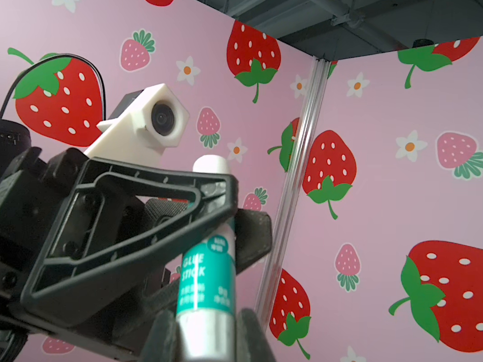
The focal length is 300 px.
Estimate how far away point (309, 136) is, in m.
0.838
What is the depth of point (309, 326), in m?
0.730
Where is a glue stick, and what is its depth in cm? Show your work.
Pixel: (207, 280)
Edge pixels: (178, 297), (234, 297)
Span in pixels = 234 − 178 = 56 px
Actual span ≈ 1.7 cm
Depth = focal length × actual span / span in pixels = 300 × 1.7 / 56 = 9.1 cm
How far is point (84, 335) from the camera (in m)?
0.121
